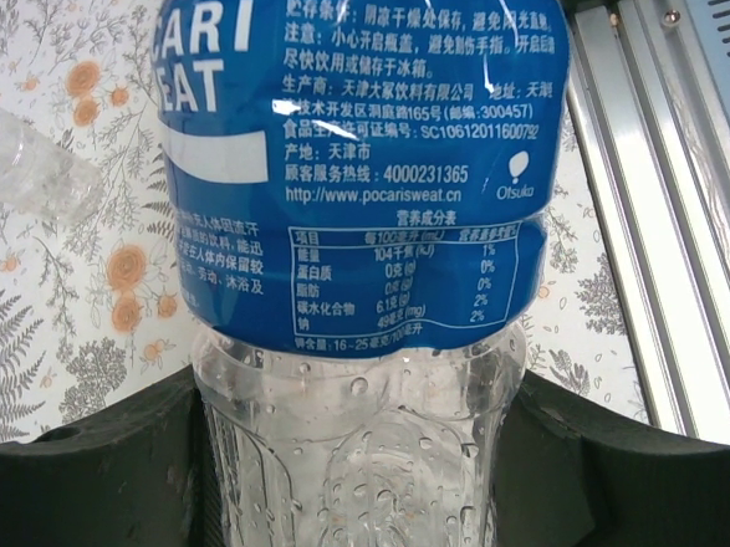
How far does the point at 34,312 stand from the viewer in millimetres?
425

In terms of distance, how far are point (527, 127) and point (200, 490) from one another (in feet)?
0.301

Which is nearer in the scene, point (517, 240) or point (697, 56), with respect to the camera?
point (517, 240)

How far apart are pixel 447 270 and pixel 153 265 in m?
0.390

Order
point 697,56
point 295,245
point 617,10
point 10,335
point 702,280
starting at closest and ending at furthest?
1. point 295,245
2. point 702,280
3. point 697,56
4. point 617,10
5. point 10,335

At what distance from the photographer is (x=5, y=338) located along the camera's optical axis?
42.6 centimetres

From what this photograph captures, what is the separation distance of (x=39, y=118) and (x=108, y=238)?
0.171 metres

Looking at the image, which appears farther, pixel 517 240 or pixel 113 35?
pixel 113 35

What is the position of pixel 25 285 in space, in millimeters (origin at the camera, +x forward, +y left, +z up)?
(435, 310, -11)

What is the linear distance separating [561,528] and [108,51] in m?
0.564

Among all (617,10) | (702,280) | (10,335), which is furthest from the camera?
(10,335)

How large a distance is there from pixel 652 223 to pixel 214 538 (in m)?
0.323

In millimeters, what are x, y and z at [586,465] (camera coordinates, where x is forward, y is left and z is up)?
(66, -30, -26)

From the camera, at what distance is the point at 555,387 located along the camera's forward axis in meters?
0.099

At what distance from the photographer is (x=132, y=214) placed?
0.425 metres

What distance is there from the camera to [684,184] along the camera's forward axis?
323 mm

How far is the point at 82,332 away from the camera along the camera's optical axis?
40.7 centimetres

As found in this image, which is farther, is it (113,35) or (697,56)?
(113,35)

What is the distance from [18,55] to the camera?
1.688ft

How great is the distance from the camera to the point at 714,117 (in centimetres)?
32.9

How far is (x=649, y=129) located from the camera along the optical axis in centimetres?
33.7

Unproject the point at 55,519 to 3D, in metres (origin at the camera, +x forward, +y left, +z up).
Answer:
(0.056, 0.037, -0.029)

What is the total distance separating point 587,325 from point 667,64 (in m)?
0.195
